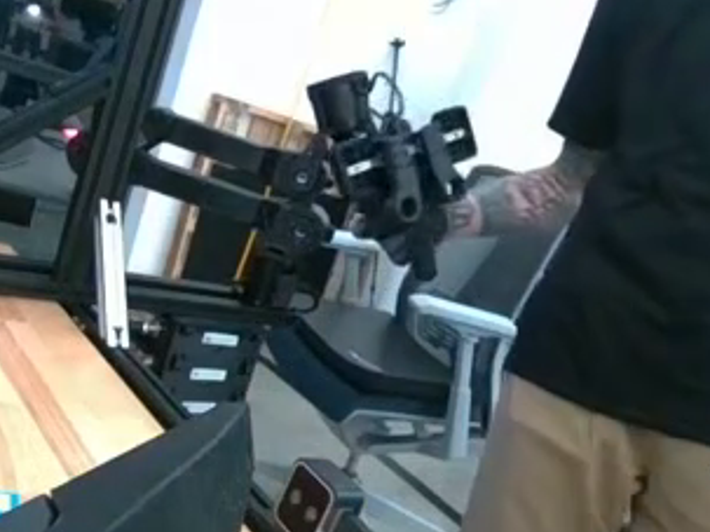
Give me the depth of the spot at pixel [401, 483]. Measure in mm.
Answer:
I'd say 2626 mm.
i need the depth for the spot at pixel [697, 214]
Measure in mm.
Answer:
That's 675 mm.
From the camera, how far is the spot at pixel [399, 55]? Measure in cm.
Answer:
Depth: 358.0 cm.
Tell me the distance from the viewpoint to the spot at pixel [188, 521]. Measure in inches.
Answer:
Looks like 3.3 in.
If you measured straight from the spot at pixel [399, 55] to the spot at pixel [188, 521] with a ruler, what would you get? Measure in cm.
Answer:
Roughly 364.5 cm.
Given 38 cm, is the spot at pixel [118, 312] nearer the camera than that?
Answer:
No.
